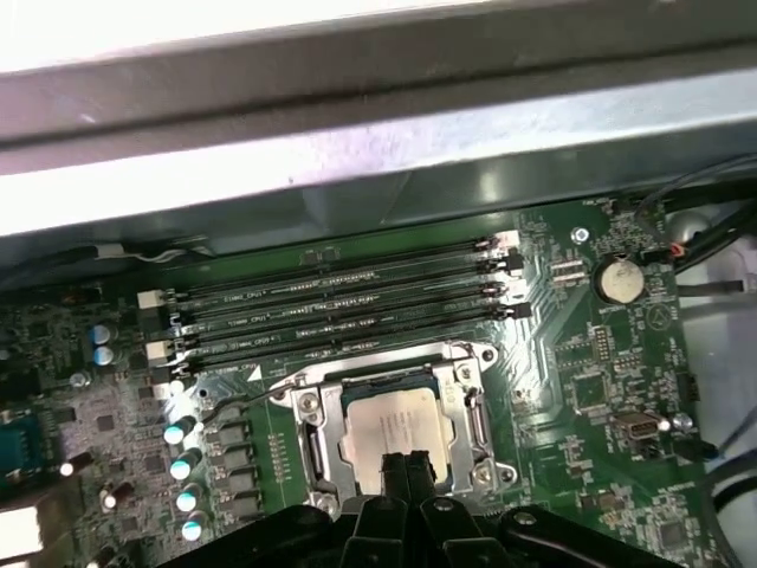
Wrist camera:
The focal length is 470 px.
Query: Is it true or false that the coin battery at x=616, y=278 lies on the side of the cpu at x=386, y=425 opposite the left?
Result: true
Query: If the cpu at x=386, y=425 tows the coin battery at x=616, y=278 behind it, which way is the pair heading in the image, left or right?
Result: left
